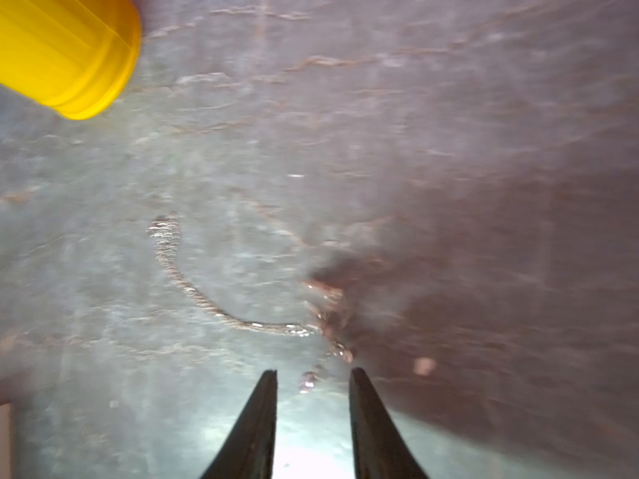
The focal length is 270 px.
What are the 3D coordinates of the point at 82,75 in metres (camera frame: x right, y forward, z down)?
(-0.145, 0.156, -0.094)

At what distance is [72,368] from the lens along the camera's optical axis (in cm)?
16.3

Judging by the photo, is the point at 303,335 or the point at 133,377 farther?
the point at 133,377

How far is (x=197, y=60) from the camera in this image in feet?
0.53

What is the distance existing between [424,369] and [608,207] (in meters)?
0.09

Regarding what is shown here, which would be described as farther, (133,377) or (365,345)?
(133,377)

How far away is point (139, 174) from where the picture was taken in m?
0.17

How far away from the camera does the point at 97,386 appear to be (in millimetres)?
157

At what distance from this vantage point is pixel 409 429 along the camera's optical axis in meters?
0.11

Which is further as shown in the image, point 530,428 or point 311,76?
point 311,76

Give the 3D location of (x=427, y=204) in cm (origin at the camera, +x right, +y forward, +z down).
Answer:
(4.6, 11.8, -1.4)

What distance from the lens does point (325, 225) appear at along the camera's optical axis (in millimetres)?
129

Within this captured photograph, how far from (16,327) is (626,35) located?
0.36 metres

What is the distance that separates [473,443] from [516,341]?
0.129 ft

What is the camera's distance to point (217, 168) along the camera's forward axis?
149 mm

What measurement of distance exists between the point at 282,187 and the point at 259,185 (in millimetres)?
14

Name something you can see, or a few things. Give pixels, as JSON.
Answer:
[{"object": "thin silver chain necklace", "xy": [217, 311]}]

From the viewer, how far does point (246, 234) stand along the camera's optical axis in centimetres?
14.0
